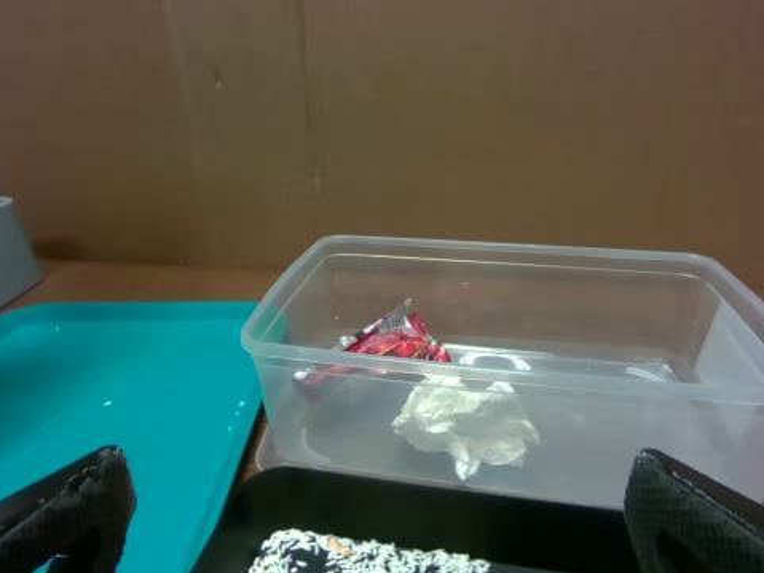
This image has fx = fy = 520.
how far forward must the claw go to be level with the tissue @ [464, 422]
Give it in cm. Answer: That'd be 16.5cm.
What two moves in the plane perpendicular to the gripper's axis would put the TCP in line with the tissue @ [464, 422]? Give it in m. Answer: It's 0.049m to the right and 0.123m down.
